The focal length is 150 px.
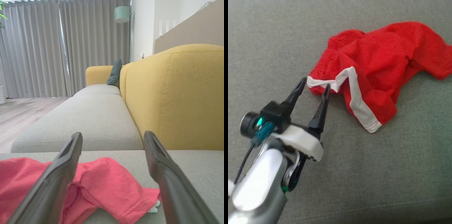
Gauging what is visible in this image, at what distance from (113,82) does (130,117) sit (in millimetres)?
1636

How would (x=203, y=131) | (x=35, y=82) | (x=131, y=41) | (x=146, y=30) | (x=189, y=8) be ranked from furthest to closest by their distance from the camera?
1. (x=35, y=82)
2. (x=131, y=41)
3. (x=146, y=30)
4. (x=189, y=8)
5. (x=203, y=131)

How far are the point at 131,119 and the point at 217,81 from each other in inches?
17.88

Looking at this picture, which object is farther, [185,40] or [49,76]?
[49,76]

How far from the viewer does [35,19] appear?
136.05 inches

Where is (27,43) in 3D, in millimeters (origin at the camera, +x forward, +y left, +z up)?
(3570, 1926, 1554)

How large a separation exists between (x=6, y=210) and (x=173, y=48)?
61.8 centimetres

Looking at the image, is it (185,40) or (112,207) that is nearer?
(112,207)

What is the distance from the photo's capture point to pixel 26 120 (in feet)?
6.659

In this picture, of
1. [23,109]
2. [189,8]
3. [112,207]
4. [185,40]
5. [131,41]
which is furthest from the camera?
[131,41]

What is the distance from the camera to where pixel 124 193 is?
22.6 centimetres

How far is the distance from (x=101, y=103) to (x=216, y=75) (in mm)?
755

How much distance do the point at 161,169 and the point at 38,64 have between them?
4.174 m

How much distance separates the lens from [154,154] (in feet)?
0.272

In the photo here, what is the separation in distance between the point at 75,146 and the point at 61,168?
0.78 inches

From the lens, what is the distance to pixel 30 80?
3.761 metres

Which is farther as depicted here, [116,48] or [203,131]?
[116,48]

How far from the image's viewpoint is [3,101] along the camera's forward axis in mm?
3146

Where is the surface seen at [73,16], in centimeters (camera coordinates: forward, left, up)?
(346.5, 84.4, 206.4)

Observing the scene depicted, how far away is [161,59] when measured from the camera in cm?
55.5

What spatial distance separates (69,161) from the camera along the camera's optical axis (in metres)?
0.083

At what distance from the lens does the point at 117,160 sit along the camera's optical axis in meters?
0.381

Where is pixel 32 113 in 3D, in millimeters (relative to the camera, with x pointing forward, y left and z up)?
(2387, 1238, -18)
